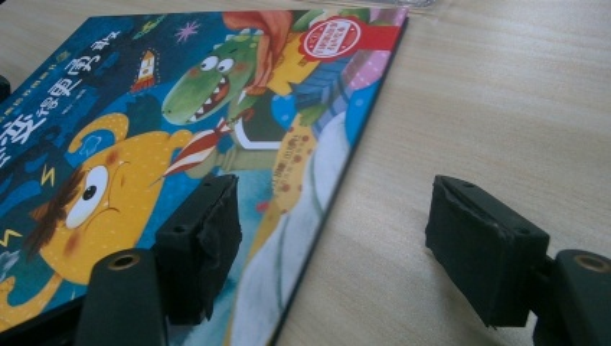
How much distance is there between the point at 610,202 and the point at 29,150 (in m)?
0.301

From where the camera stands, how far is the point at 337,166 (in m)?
0.134

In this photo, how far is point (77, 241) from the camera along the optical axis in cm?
15.3

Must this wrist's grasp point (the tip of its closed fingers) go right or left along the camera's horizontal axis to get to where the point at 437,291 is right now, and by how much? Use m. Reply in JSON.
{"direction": "right", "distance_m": 0.033}

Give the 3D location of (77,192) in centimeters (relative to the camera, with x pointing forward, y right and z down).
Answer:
(17.2, -12.6, 1.1)

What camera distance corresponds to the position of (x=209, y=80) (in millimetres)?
190

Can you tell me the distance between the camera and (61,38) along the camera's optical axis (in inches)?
11.81

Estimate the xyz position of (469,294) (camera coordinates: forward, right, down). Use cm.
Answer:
(7.3, 3.9, 2.9)

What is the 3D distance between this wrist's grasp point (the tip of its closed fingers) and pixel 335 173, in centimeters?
2.2

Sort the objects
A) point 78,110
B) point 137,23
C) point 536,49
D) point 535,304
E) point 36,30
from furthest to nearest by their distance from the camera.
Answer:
point 36,30 → point 137,23 → point 78,110 → point 536,49 → point 535,304

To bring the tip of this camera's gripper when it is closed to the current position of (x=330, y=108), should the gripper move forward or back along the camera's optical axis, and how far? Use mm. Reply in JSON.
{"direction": "forward", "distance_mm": 39}

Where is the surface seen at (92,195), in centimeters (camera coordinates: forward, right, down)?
(16.7, -11.4, 1.2)

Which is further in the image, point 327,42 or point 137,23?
point 137,23

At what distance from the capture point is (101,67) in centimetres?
23.9

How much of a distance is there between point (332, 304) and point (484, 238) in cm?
5.8

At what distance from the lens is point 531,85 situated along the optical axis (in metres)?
0.128

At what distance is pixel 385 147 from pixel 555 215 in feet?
0.204

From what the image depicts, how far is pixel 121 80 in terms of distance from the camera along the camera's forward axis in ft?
0.723

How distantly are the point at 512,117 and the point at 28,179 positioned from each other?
10.30 inches

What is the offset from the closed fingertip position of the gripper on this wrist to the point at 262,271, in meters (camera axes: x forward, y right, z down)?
(0.007, -0.025, 0.031)

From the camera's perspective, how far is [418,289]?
0.102m

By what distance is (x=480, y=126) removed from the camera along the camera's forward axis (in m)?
0.125

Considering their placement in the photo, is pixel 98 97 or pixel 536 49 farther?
pixel 98 97

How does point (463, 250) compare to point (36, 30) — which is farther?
point (36, 30)

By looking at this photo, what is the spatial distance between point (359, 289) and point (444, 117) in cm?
7.9

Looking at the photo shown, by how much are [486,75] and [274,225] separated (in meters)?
0.113

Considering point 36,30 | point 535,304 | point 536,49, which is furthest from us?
point 36,30
